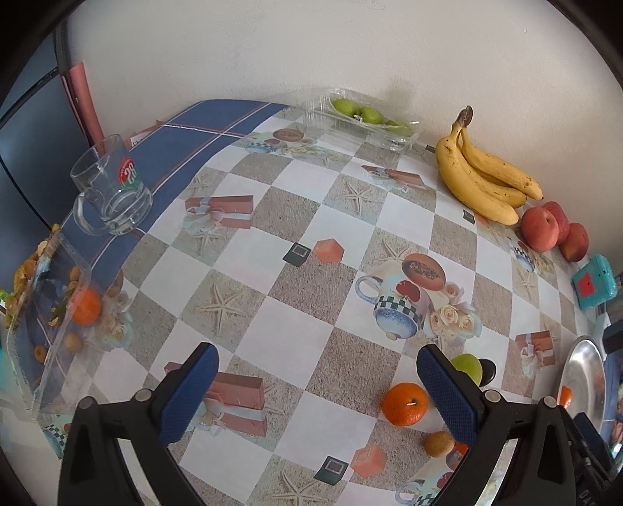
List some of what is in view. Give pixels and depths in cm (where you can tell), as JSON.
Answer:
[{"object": "glass mug", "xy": [111, 191]}, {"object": "plastic tray", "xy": [51, 323]}, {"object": "green fruit", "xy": [467, 366]}, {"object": "brown fruit", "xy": [439, 443], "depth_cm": 13.8}, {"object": "tangerine", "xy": [405, 403], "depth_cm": 14.8}]

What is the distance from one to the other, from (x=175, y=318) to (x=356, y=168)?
11.21 inches

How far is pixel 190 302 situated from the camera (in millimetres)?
205

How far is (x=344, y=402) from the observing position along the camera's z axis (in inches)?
6.84

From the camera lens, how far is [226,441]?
150 millimetres

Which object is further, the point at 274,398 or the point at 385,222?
the point at 385,222

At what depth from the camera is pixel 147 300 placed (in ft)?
0.659

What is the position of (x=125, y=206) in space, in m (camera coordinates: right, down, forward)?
(-0.253, -0.091, 0.233)

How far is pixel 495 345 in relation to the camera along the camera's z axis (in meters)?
0.197

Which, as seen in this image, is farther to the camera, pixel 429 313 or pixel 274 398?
pixel 429 313

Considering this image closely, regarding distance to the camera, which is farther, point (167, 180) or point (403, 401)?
point (167, 180)

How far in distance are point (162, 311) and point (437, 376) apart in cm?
23.0

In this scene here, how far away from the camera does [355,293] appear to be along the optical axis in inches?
8.63

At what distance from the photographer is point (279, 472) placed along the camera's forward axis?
141 millimetres

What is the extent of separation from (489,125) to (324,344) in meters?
0.441

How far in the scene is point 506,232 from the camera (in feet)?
0.913

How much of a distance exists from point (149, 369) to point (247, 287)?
0.128 metres

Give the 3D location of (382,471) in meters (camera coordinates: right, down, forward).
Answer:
(0.055, 0.163, 0.143)
